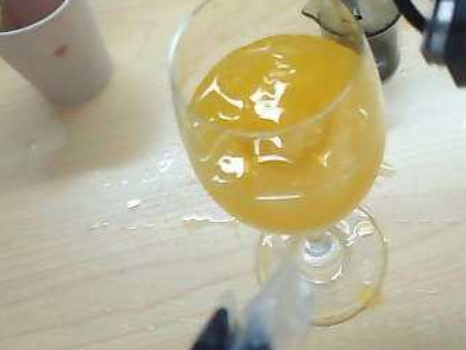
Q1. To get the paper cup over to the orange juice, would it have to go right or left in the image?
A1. Right.

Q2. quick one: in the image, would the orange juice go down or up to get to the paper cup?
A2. Up.

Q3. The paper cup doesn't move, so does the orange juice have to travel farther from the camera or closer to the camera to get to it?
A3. Farther.

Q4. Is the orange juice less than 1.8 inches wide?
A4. No.

